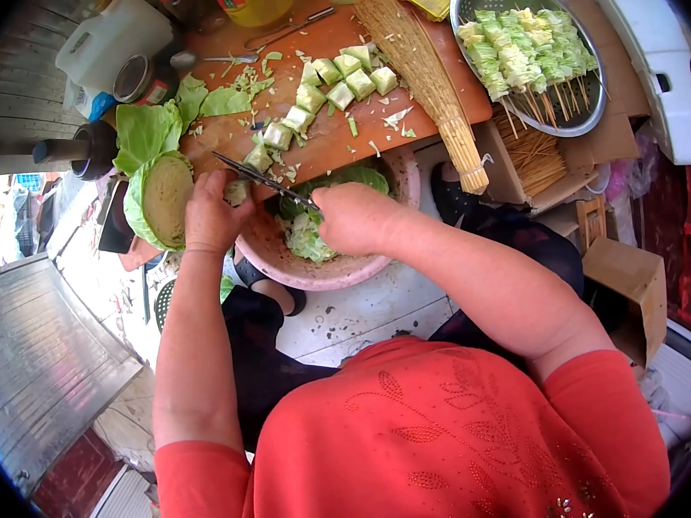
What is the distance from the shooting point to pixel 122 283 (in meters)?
0.712

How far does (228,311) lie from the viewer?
1.385ft

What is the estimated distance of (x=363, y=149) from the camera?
1.208 ft

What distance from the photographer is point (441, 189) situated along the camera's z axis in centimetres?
61.2

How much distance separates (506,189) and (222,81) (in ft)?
1.887

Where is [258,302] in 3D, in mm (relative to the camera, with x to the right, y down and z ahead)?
(-170, 86, 499)

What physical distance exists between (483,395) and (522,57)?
429 millimetres

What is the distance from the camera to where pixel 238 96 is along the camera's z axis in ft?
1.105

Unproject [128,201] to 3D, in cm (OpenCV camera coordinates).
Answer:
(-28.5, -7.2, 25.7)

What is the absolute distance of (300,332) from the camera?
741 mm

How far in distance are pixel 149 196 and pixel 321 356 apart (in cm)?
64.6

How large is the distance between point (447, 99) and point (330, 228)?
253mm

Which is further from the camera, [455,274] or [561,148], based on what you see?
[561,148]

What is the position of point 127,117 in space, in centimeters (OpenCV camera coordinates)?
(-37.2, -23.5, 28.7)

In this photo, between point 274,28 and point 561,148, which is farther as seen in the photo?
point 561,148

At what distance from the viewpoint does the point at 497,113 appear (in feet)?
1.359

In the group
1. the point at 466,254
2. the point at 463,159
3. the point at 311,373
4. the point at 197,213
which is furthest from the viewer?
the point at 311,373

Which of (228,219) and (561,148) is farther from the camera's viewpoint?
(561,148)

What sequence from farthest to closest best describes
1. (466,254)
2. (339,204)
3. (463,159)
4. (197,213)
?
1. (463,159)
2. (197,213)
3. (339,204)
4. (466,254)

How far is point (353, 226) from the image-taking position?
0.843 feet

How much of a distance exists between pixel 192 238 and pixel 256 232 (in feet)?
0.860

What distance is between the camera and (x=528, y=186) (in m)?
0.487

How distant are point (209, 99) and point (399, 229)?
0.369 m
